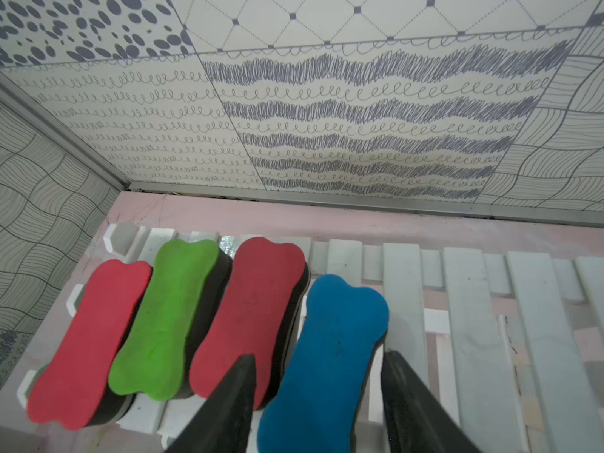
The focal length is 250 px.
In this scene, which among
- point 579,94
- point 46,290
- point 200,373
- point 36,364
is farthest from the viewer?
point 46,290

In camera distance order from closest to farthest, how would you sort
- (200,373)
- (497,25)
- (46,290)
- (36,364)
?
(200,373)
(497,25)
(36,364)
(46,290)

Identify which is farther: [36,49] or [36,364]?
[36,364]

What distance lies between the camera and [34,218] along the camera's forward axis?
1.725 ft

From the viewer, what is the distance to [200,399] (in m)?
0.13

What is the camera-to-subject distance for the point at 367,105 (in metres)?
0.33

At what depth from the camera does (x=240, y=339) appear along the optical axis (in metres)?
0.12

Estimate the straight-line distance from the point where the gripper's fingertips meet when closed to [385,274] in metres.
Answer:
0.06

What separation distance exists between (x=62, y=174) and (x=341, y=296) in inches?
27.61

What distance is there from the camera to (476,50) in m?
0.25

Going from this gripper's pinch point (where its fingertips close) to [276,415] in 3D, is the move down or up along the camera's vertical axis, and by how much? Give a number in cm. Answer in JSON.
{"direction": "down", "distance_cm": 1.8}

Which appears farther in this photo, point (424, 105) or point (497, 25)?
point (424, 105)

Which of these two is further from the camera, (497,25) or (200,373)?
(497,25)

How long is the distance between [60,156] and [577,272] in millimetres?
790

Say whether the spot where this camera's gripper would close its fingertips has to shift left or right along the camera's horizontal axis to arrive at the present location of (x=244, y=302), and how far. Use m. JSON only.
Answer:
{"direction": "left", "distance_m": 0.033}

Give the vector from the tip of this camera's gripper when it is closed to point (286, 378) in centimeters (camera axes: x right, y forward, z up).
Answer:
(-1.2, 0.8, -0.8)

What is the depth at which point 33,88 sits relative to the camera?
46.0 centimetres

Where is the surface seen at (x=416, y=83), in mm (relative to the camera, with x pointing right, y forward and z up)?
(138, 293, 160)

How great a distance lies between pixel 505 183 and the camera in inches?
15.41

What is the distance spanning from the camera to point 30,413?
12.0 centimetres

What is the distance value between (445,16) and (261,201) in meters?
0.42

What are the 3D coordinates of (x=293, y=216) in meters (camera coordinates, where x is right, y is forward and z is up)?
(-0.016, 0.503, 0.020)

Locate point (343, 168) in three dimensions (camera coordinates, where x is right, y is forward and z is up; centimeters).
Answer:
(7.5, 44.8, 9.8)

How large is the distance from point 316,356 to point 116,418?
10.2 centimetres

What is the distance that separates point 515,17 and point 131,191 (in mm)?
770

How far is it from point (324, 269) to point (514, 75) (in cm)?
30.4

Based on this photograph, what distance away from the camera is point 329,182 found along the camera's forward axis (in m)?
0.49
